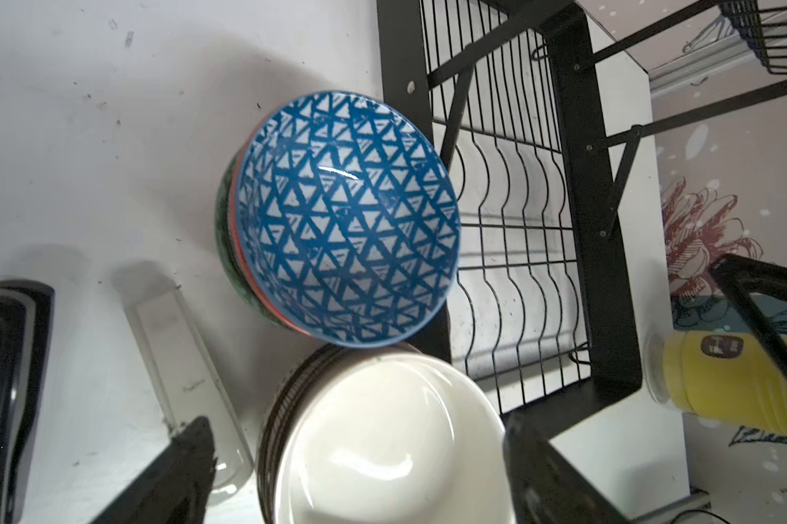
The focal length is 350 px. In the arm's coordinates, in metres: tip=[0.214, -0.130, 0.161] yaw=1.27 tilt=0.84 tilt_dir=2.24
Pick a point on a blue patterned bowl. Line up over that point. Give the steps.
Blue patterned bowl: pixel (346, 208)
Going straight down, the gripper lands at: (223, 361)
Gap right in the picture ~ 0.054 m
Gap up in the picture ~ 0.087 m
Picture right, in the arm's axes = (cos(yaw), sin(yaw)) = (cos(1.27), sin(1.27)) = (0.296, 0.955)
Picture up, in the arm's axes = (-sin(yaw), cos(yaw)) = (-0.955, 0.296)
Move = gap right * picture right + gap up * picture up = 0.054 * (0.296, 0.955) + 0.087 * (-0.955, 0.296) = (-0.067, 0.077) m
Target = tip + move = (0.214, -0.130) + (-0.067, 0.077) = (0.147, -0.053) m
Length of the move = sqrt((-0.067)**2 + 0.077**2) = 0.102 m
Already lined up (within 0.02 m)? 0.102 >= 0.02, so no
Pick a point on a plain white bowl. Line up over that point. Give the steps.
Plain white bowl: pixel (391, 476)
Going straight down, the gripper lands at: (223, 361)
Gap right in the picture ~ 0.077 m
Gap up in the picture ~ -0.055 m
Picture right, in the arm's axes = (cos(yaw), sin(yaw)) = (cos(1.27), sin(1.27)) = (0.296, 0.955)
Picture up, in the arm's axes = (-sin(yaw), cos(yaw)) = (-0.955, 0.296)
Move = gap right * picture right + gap up * picture up = 0.077 * (0.296, 0.955) + (-0.055) * (-0.955, 0.296) = (0.075, 0.057) m
Target = tip + move = (0.214, -0.130) + (0.075, 0.057) = (0.289, -0.073) m
Length of the move = sqrt(0.075**2 + 0.057**2) = 0.094 m
Already lined up (within 0.02 m)? 0.094 >= 0.02, so no
